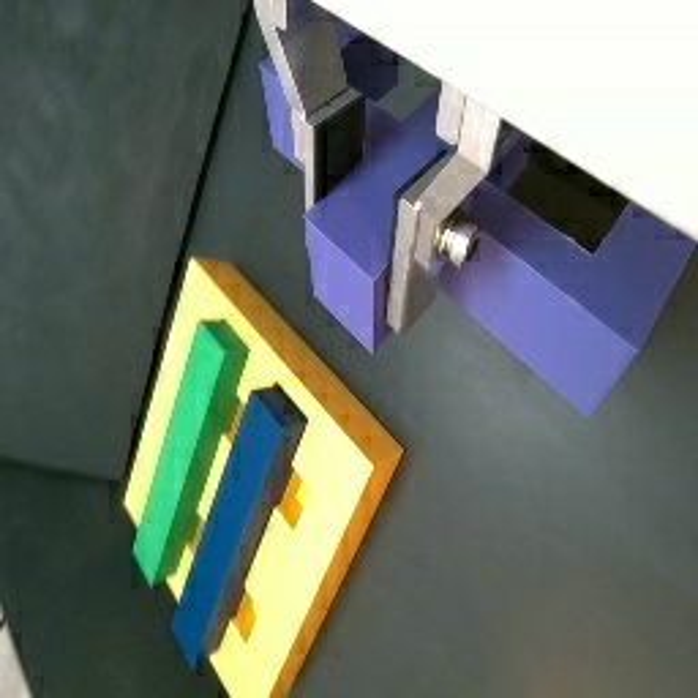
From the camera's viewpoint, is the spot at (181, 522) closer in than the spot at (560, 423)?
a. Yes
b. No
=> b
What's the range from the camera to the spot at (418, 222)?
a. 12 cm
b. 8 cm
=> a
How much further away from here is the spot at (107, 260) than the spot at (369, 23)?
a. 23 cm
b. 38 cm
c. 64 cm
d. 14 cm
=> b
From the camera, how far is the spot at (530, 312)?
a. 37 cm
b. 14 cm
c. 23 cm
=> b
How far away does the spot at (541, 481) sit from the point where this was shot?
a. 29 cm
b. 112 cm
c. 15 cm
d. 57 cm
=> a
